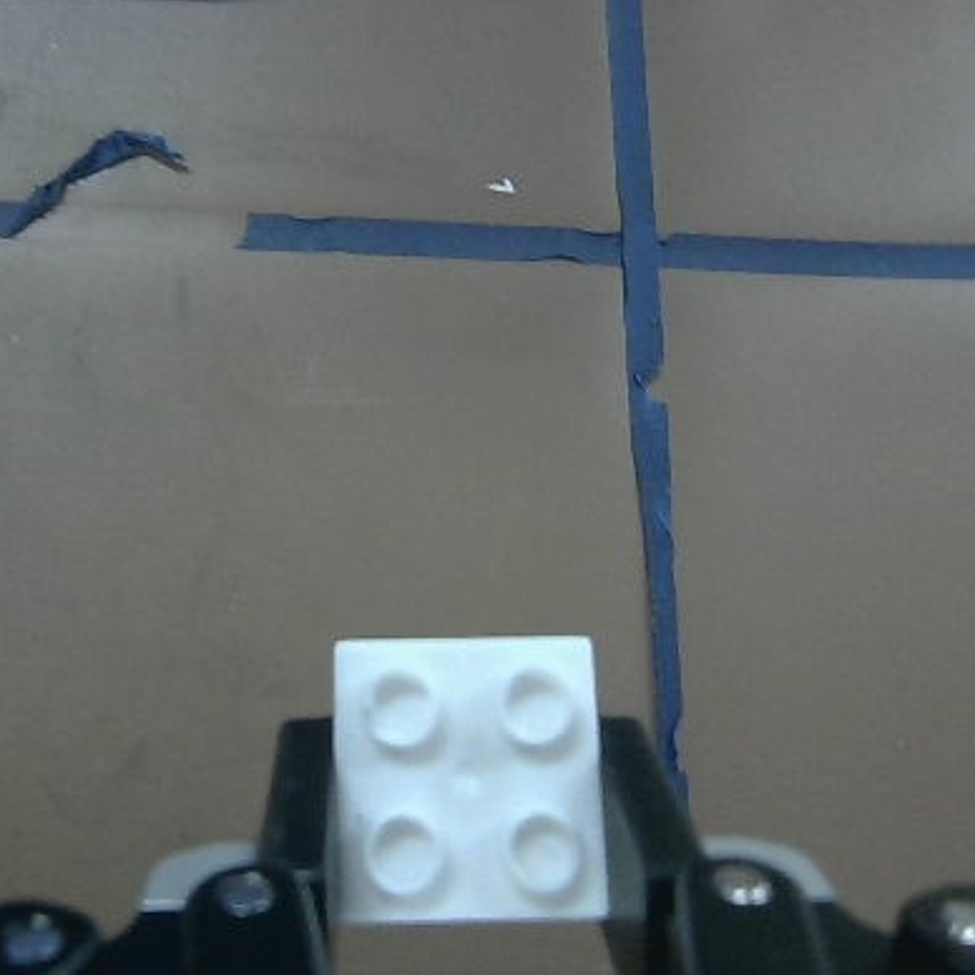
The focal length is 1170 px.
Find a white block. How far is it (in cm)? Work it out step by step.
Location: (466, 737)
Edges: (464, 639), (470, 918)
Size in the image = √((470 − 464)² + (918 − 639)²) = 279 px
Physical size ≈ 3.1 cm
Distance from the camera = focal length × physical size / size in the image = 1170 × 3.1 / 279 = 13.0 cm
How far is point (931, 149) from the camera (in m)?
0.322
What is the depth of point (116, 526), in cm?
28.0
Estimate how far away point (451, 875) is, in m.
0.132
